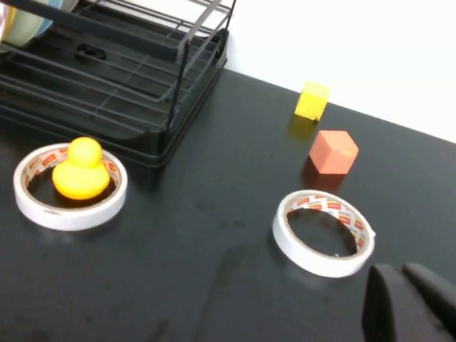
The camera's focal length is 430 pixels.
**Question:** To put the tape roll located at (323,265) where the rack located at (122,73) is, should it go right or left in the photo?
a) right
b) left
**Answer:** b)

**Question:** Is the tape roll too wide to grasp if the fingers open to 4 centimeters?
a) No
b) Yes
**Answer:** b)

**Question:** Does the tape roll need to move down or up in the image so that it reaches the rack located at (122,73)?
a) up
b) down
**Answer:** a)

